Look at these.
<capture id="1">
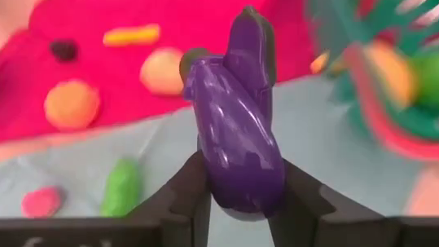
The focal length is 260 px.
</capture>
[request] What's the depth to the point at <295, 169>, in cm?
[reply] 8.1 centimeters.
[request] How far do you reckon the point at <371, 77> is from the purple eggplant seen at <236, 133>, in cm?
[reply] 14.0 centimeters.
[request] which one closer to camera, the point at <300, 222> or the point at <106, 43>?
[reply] The point at <300, 222>.
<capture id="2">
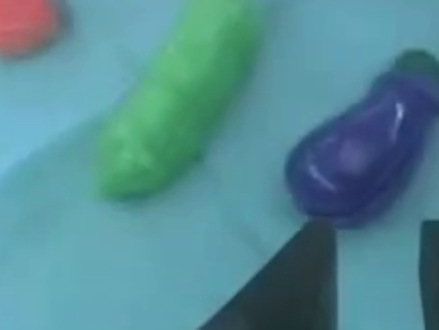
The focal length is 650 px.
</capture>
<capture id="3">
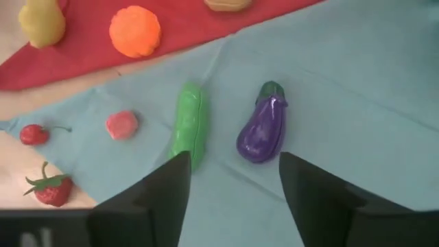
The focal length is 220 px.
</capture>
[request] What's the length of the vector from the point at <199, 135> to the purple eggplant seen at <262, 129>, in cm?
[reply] 6.0 centimeters.
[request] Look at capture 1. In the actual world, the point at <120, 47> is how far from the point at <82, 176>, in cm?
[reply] 15.0 centimeters.
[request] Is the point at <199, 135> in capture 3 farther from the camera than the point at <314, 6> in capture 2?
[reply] No.
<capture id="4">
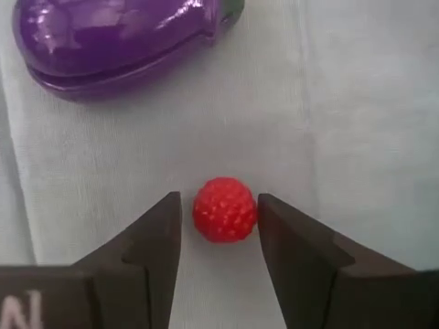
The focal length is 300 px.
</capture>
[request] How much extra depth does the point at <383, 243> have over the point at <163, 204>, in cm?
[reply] 3.4 centimeters.
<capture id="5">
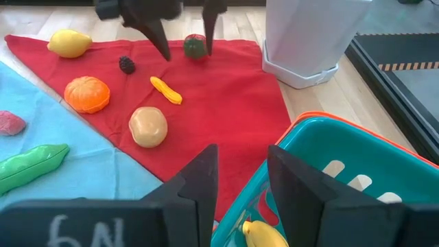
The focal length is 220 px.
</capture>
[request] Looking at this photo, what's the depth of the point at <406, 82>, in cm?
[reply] 168.7 centimeters.
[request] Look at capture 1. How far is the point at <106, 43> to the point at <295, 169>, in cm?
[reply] 29.5 centimeters.
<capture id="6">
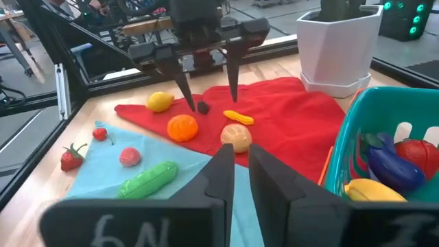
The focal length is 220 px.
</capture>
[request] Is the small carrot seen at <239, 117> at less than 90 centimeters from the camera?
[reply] Yes.
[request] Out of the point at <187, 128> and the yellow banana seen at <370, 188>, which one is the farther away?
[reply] The point at <187, 128>.
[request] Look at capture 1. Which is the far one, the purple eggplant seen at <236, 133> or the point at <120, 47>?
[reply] The point at <120, 47>.
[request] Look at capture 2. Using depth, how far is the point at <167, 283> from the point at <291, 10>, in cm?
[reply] 11.4 centimeters.
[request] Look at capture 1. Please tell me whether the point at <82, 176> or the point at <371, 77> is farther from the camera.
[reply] The point at <82, 176>.
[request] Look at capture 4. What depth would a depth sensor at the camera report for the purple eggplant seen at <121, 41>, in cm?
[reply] 8.2 centimeters.
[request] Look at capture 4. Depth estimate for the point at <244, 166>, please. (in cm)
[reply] 11.6 centimeters.
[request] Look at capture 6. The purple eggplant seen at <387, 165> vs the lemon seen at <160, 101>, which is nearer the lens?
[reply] The purple eggplant.
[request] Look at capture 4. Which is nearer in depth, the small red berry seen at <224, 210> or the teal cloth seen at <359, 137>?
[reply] The small red berry.
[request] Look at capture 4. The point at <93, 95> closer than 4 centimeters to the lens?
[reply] No.
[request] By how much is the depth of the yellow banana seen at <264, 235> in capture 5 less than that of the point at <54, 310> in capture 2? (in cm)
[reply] 4.0 centimeters.
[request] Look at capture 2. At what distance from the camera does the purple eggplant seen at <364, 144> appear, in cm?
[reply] 20.5 centimeters.
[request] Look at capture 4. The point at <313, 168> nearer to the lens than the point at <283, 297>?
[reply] No.
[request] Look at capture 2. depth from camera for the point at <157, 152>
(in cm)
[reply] 22.6 centimeters.
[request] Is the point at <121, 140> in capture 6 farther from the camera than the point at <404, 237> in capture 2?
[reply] Yes.
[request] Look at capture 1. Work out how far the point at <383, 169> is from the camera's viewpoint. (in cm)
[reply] 24.6 centimeters.
